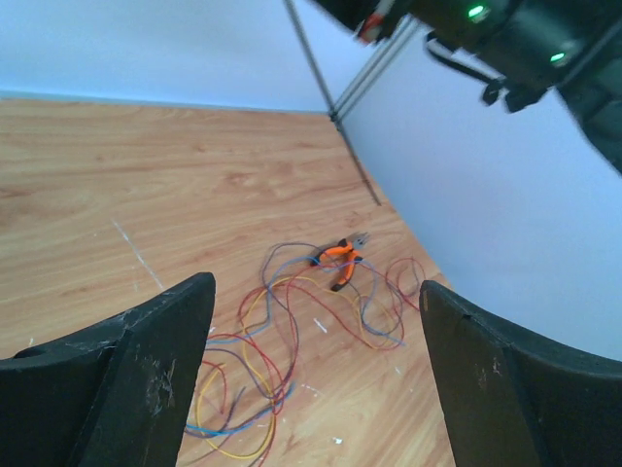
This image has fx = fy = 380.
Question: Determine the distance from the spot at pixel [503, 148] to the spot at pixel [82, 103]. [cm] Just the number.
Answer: 72.2

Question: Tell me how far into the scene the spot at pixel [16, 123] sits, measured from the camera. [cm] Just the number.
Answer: 42.7

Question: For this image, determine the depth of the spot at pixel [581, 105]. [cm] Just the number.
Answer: 23.0

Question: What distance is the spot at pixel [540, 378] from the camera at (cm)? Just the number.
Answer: 6.8

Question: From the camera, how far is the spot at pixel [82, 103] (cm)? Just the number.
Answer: 49.5

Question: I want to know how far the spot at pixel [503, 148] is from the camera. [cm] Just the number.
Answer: 74.3

